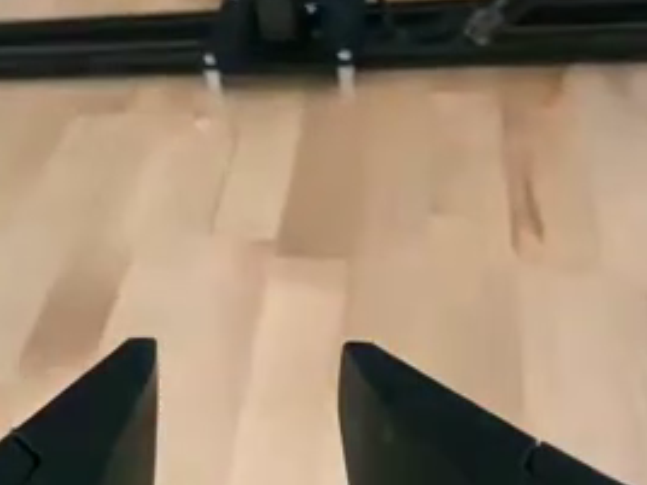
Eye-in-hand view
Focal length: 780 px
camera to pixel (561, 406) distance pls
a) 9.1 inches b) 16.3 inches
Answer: b)
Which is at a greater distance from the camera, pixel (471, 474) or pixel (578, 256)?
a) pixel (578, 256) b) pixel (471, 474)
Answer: a)
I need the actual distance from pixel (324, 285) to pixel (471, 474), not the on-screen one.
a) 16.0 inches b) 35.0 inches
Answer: a)
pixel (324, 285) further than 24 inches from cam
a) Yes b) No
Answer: b)
